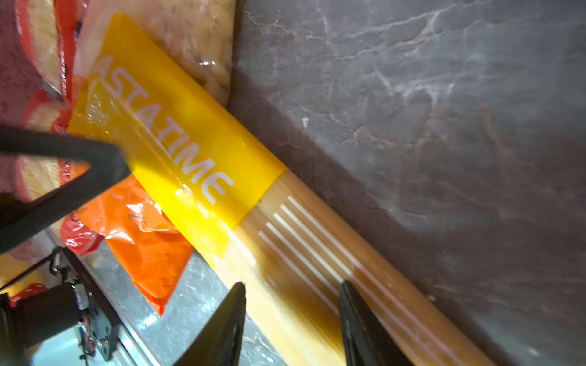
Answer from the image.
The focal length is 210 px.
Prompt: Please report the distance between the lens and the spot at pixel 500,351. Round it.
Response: About 9 cm.

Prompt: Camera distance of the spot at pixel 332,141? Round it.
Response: About 12 cm.

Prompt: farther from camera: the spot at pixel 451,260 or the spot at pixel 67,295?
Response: The spot at pixel 67,295.

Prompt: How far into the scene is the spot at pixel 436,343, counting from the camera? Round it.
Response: About 9 cm.

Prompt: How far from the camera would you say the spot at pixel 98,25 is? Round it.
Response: About 16 cm.

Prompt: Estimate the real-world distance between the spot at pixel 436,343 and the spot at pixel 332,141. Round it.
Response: About 10 cm.

